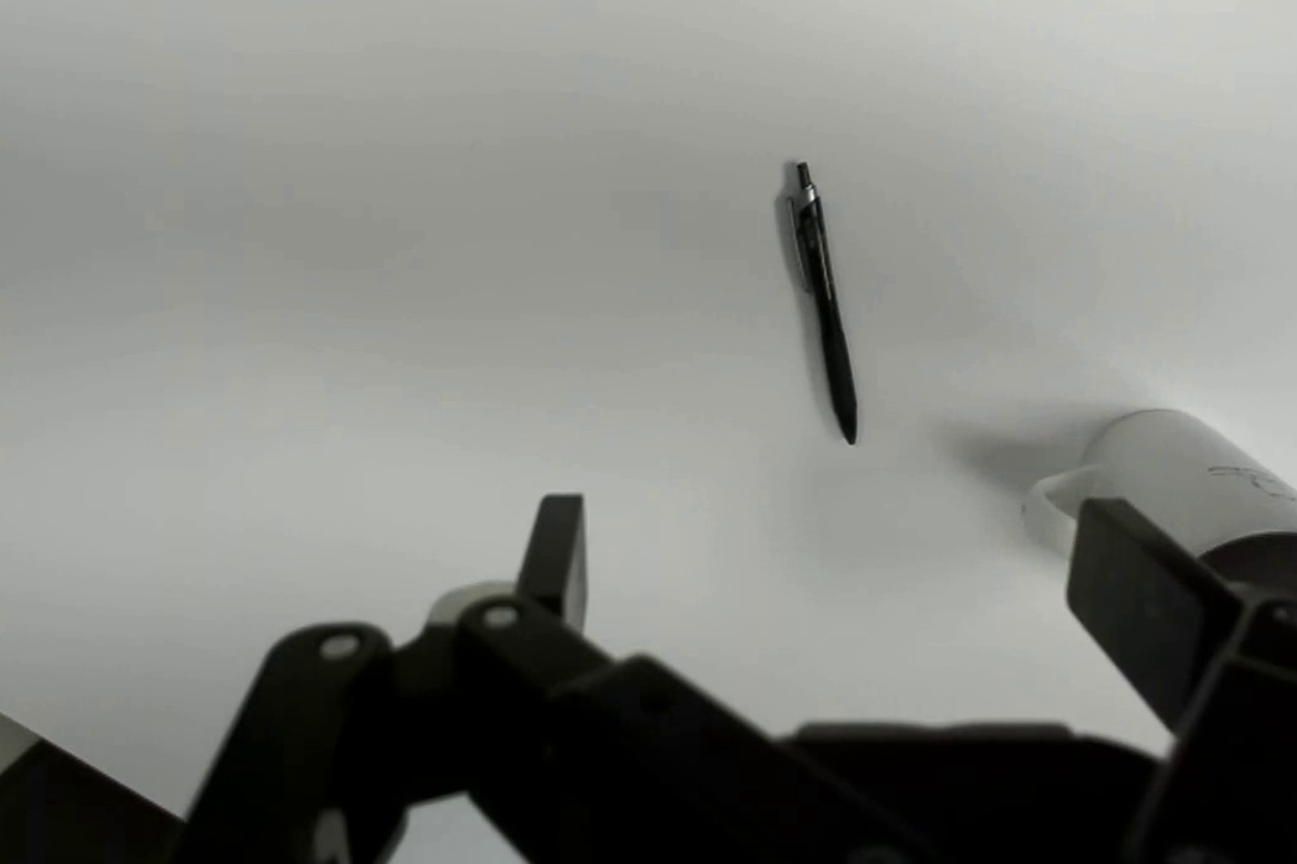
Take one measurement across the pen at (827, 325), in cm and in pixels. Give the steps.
Physical span ~ 14.1 cm
Edge pixels: (797, 166), (850, 443)
Span in pixels = sqrt((850 - 797)**2 + (443 - 166)**2) = 282 px
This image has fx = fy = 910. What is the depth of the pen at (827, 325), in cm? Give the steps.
Distance = focal length * physical span / span in pixels = 910 * 14.1 / 282 = 45.5 cm
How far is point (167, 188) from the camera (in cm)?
48.2
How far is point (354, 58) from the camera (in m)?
0.440
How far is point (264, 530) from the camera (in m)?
0.556
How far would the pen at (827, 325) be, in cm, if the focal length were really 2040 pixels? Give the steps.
Distance = focal length * physical span / span in pixels = 2040 * 14.1 / 282 = 102.0 cm
